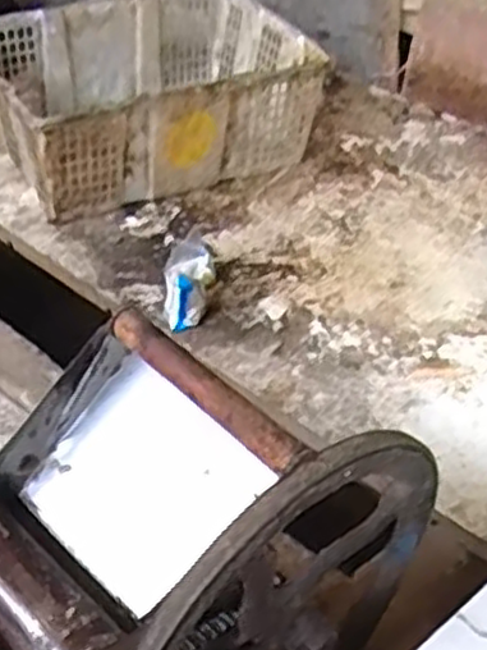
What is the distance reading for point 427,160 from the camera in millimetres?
1438

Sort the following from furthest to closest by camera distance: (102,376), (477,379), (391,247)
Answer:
(391,247), (477,379), (102,376)

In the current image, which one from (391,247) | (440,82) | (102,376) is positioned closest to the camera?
(102,376)

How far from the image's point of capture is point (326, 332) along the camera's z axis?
107.7 centimetres

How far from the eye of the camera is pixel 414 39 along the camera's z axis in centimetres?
160.8

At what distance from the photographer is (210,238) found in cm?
122.0

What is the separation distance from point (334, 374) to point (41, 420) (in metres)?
0.519

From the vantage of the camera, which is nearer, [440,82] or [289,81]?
[289,81]

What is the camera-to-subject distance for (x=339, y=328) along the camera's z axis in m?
1.089

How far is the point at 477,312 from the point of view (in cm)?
113.1

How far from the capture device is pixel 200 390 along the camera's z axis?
1.696 ft

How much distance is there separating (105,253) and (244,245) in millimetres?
195

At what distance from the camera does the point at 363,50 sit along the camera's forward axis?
1.675m

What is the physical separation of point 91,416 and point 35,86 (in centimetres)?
99.9

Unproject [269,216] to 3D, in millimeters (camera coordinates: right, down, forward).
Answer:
(35, -153, 1291)

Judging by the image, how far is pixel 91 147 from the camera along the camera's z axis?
46.76 inches

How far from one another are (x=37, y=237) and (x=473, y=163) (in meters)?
0.706

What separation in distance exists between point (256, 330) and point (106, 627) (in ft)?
2.077

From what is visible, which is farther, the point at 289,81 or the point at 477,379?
the point at 289,81

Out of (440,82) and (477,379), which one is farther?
(440,82)

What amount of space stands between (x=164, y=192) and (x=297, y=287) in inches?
11.22

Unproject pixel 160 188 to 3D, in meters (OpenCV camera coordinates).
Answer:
(-0.125, -0.196, 1.297)

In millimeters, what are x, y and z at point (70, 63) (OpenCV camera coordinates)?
(-289, -424, 1472)
